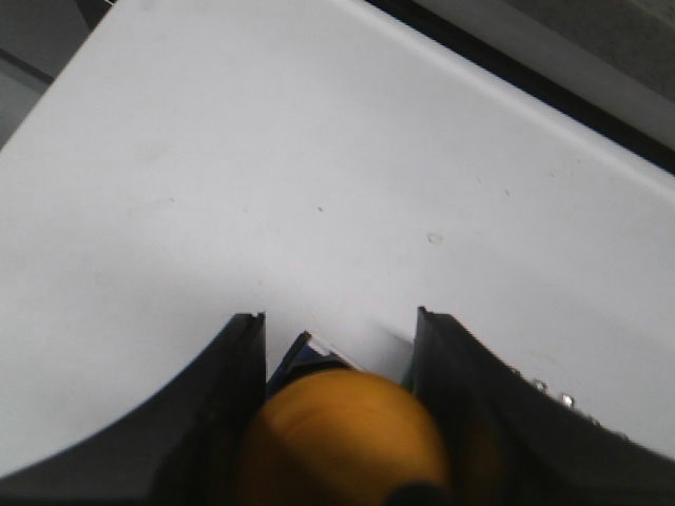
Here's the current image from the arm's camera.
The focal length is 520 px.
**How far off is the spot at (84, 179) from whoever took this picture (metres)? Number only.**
0.280

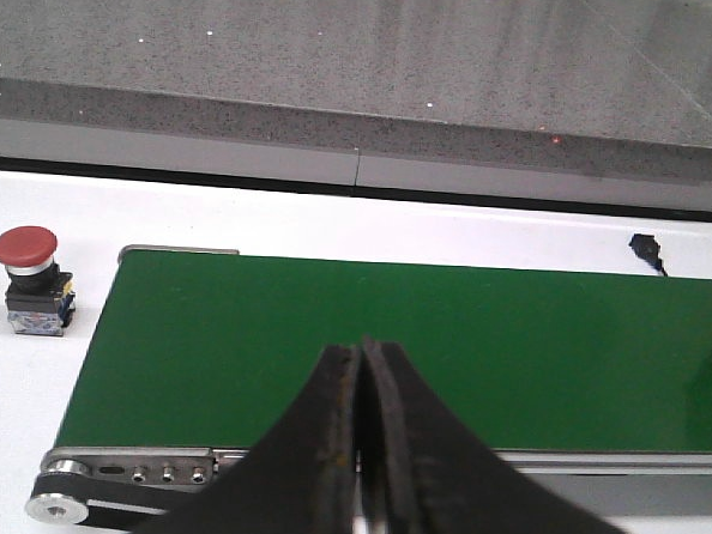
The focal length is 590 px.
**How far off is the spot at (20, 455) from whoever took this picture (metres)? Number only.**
0.363

